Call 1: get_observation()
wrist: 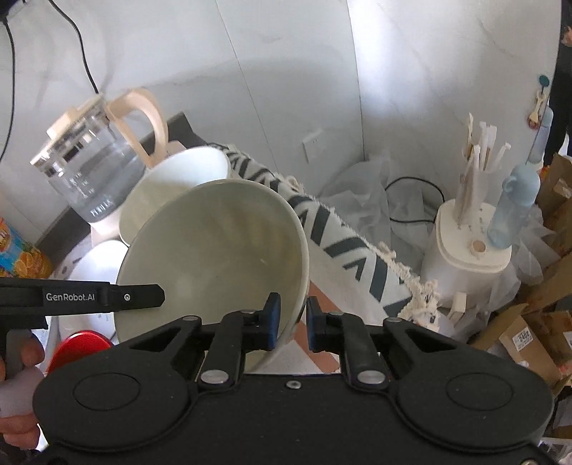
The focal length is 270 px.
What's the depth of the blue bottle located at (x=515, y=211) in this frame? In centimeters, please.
38.7
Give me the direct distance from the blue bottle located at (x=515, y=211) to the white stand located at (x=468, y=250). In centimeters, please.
15.1
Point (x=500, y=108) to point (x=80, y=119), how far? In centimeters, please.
83.6
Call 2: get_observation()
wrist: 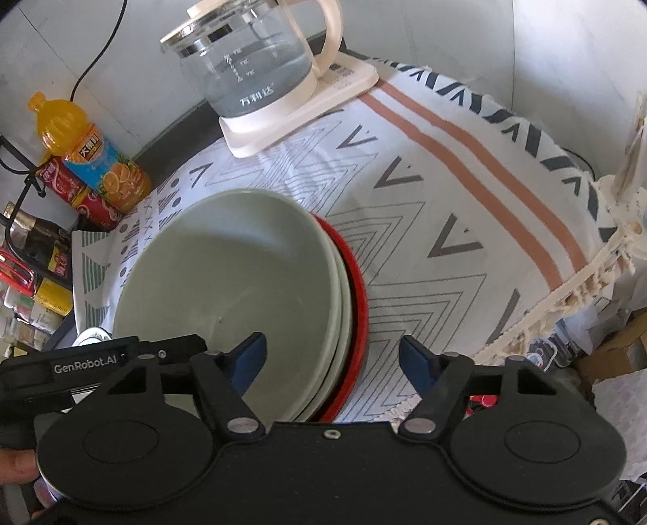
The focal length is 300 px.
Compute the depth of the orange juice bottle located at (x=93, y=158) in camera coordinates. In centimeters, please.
34.2
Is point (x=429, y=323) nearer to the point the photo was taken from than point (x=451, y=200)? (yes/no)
yes
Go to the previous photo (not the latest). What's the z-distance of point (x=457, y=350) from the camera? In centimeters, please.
6.0
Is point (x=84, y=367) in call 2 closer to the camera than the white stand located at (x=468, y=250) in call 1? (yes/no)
yes
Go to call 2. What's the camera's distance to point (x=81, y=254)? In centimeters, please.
37.7
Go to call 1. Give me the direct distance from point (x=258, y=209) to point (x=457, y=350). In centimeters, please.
14.7
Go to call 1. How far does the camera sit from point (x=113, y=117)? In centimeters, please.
29.0
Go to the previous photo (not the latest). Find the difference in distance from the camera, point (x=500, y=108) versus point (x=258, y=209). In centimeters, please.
27.3
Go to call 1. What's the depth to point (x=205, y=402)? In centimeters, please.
4.7
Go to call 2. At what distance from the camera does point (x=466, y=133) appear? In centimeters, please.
27.3
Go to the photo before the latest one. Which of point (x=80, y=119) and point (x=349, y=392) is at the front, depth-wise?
point (x=349, y=392)
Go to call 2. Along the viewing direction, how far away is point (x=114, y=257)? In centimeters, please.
40.9
